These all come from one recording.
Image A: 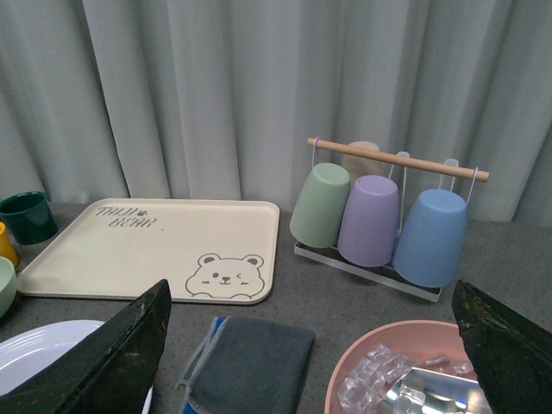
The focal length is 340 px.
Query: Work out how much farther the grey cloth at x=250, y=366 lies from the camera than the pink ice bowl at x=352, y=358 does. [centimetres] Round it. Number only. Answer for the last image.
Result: 7
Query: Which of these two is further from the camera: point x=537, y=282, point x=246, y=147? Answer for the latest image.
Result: point x=246, y=147
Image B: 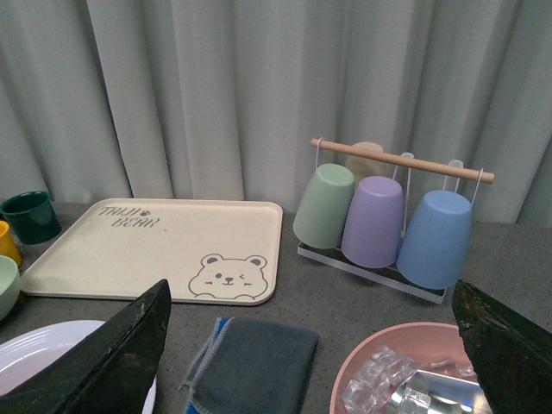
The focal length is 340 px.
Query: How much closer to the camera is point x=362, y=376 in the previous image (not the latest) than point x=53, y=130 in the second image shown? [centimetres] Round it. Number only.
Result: 34
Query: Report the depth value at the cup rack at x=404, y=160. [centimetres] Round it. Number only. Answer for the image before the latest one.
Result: 49
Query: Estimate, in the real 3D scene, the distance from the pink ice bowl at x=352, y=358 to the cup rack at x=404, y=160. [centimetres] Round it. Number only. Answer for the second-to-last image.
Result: 29
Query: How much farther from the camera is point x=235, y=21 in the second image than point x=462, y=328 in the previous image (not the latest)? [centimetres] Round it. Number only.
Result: 44
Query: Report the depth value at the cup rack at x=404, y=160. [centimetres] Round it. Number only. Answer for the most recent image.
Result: 49
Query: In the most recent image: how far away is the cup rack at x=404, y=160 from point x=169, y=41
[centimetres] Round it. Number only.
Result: 42
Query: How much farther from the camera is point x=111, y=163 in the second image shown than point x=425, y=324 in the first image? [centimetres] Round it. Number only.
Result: 35
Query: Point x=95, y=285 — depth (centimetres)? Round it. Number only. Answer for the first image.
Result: 52
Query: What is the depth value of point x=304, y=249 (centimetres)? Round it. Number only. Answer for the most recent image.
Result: 57
